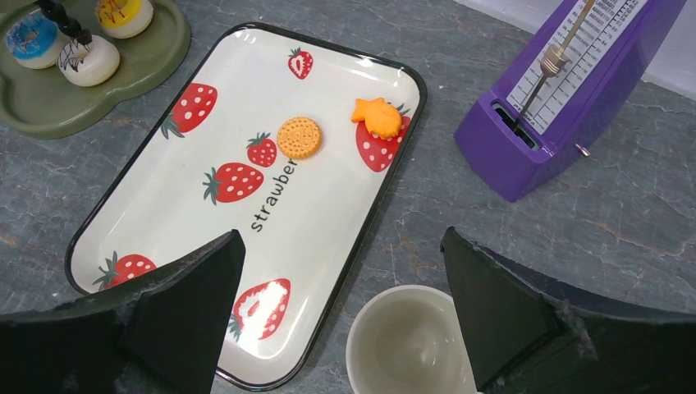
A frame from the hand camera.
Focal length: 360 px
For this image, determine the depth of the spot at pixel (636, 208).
327 mm
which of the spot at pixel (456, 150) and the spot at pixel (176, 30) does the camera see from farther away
the spot at pixel (176, 30)
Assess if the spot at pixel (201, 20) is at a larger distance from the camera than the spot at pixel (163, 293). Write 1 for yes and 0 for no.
1
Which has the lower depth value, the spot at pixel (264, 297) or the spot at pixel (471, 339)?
the spot at pixel (471, 339)
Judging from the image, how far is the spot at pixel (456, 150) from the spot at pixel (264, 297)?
238 mm
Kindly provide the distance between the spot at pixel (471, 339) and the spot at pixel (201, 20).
510 mm
